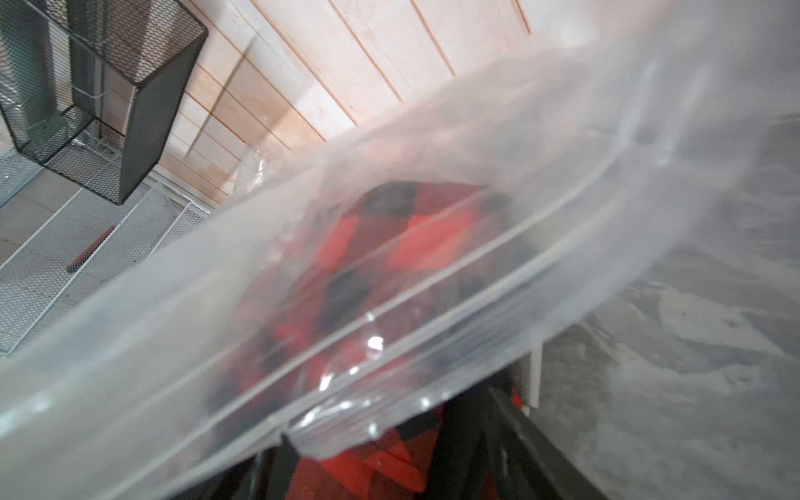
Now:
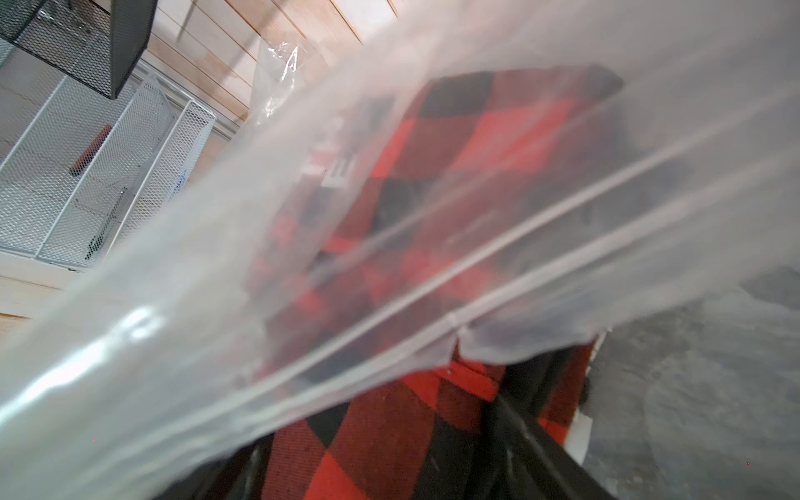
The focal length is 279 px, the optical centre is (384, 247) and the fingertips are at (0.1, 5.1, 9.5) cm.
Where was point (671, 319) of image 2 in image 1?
[588, 390]
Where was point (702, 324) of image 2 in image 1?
[610, 392]
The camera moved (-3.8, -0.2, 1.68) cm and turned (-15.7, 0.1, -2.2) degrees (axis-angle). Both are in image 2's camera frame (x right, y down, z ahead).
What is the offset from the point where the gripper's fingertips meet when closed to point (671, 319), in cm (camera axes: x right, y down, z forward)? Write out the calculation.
Match in image 1: (588, 390)
Lens distortion: small
Without the rotation = (588, 390) rotated by (15.7, -0.1, 2.2) degrees = (564, 310)
Parallax in x = 564 − 671 = -107 px
Pixels from centre = 564 − 384 = 180 px
Depth = (focal length × move right − pixels from centre × move ahead) ÷ parallax = (279 × (-3.8) − 180 × 1.68) ÷ (-107) = (-1060.2 − 302.4) ÷ (-107) = -1362.6 ÷ (-107) = 12.7 cm
Right of the camera ≈ 13.2 cm
Down from the camera ≈ 3.1 cm
From the fingertips = (right, down, depth) − fingertips = (13.2, 3.1, 12.7) − (0.1, 5.1, 9.5) = (13.1, -2.0, 3.2) cm
Between the fingers? no
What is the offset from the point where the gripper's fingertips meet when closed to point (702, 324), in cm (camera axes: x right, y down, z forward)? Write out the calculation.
Match in image 1: (610, 392)
Lens distortion: small
Without the rotation = (610, 392) rotated by (15.7, -0.1, 2.2) degrees = (584, 312)
Parallax in x = 584 − 702 = -118 px
Pixels from centre = 584 − 384 = 200 px
Depth = (focal length × move right − pixels from centre × move ahead) ÷ parallax = (279 × (-3.8) − 200 × 1.68) ÷ (-118) = (-1060.2 − 336) ÷ (-118) = -1396.2 ÷ (-118) = 11.8 cm
Right of the camera ≈ 13.5 cm
Down from the camera ≈ 3.1 cm
From the fingertips = (right, down, depth) − fingertips = (13.5, 3.1, 11.8) − (0.1, 5.1, 9.5) = (13.4, -2.0, 2.3) cm
Between the fingers? no
